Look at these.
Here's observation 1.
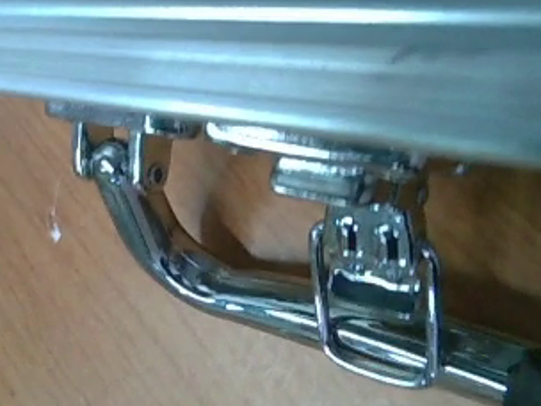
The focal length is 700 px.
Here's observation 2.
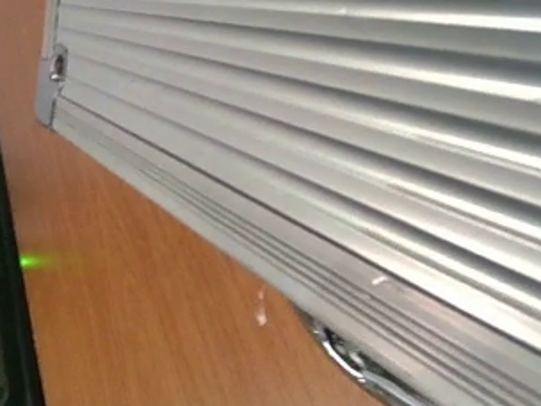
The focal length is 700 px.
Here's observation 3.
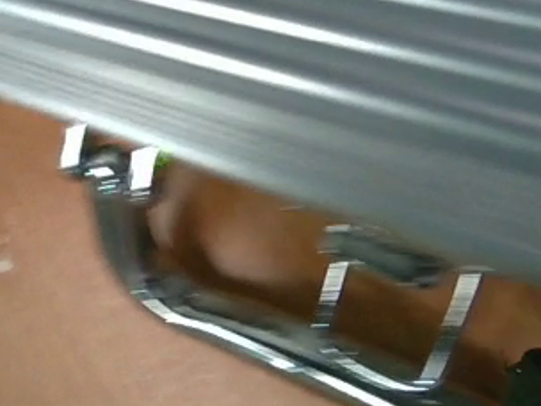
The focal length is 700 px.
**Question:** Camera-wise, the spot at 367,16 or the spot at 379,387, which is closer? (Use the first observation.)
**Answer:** The spot at 367,16.

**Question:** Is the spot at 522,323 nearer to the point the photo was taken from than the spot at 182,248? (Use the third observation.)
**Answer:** Yep.

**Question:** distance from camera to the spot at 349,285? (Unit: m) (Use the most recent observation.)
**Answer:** 0.130 m.

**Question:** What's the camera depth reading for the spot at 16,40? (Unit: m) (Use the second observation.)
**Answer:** 0.438 m.

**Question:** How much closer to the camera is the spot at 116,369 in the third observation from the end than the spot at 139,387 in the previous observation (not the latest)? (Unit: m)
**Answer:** 0.098 m.

